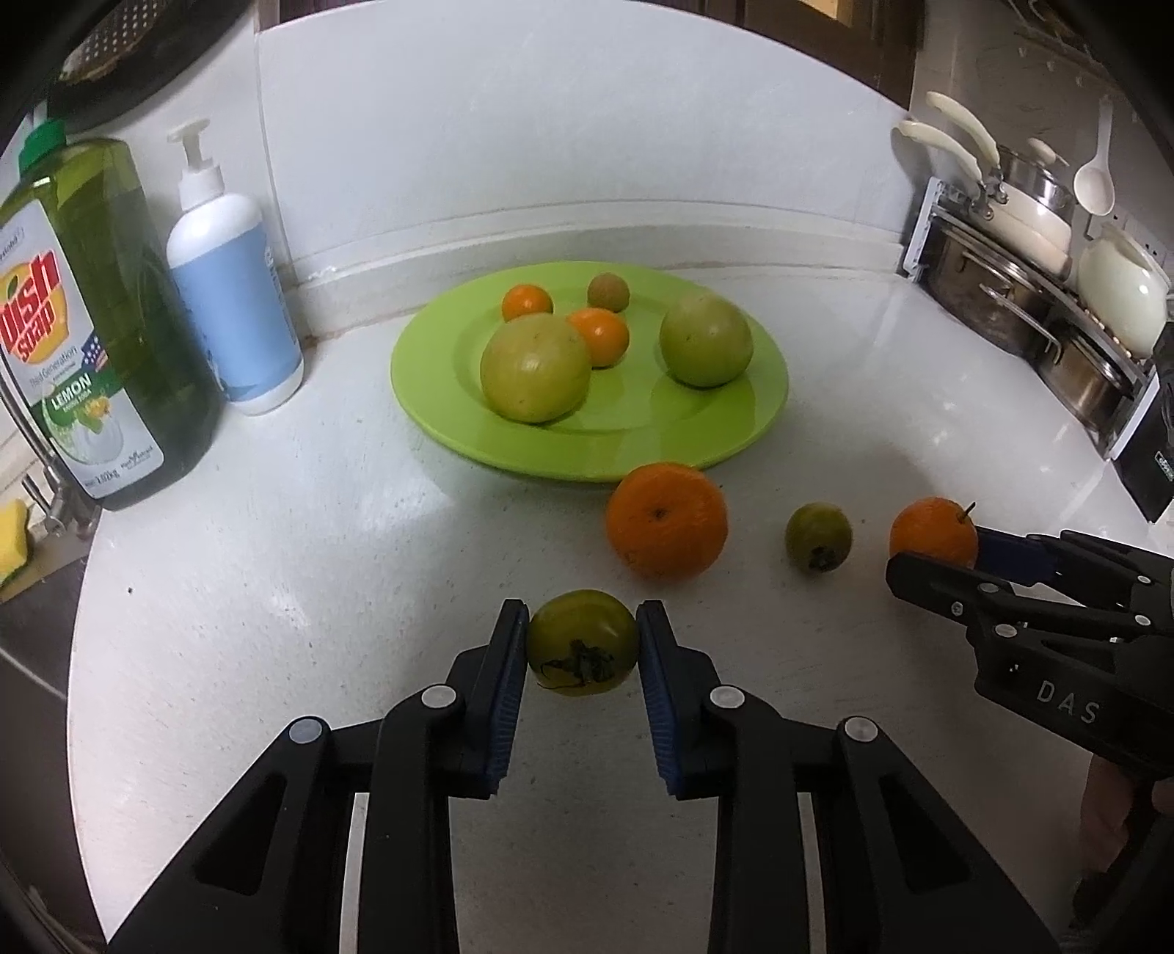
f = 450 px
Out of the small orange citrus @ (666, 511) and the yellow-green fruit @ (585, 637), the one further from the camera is the small orange citrus.
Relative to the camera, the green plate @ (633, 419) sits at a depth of 21.4 cm.
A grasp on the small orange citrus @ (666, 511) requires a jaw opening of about 4.1 cm.
